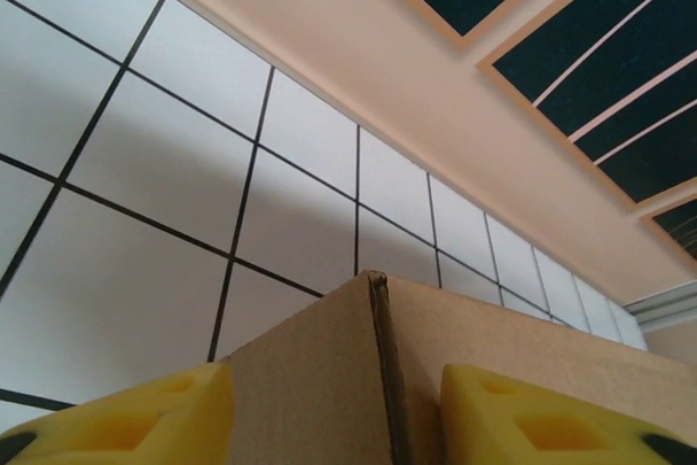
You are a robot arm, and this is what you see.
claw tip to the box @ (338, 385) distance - 0.7 cm
